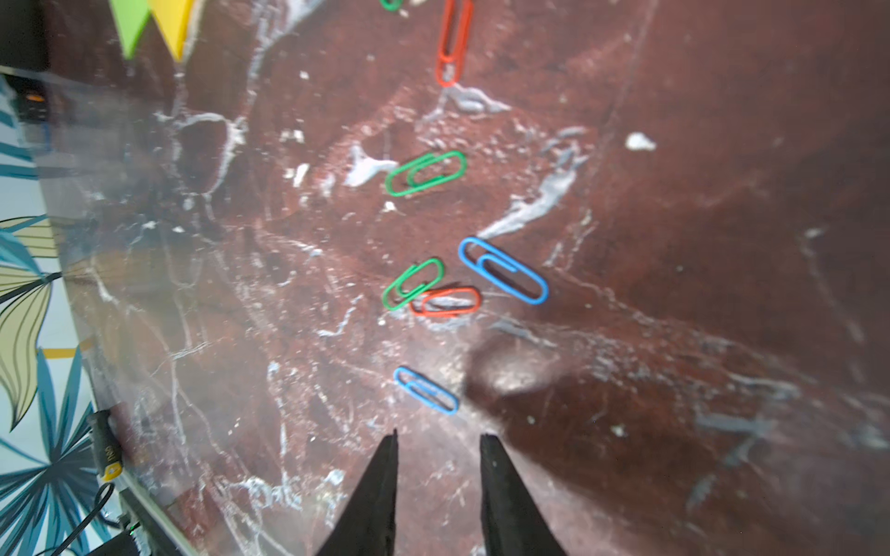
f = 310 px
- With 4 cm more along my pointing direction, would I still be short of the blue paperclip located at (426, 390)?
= nope
